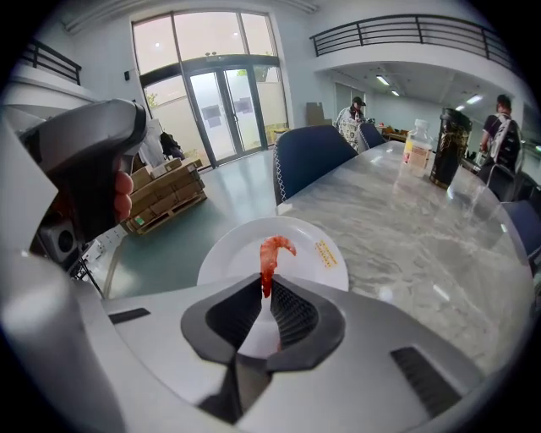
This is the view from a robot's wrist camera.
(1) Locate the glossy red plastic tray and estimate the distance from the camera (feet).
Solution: I can't see the glossy red plastic tray here.
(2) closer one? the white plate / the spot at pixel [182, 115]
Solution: Pretty sure it's the white plate.
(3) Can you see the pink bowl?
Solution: no
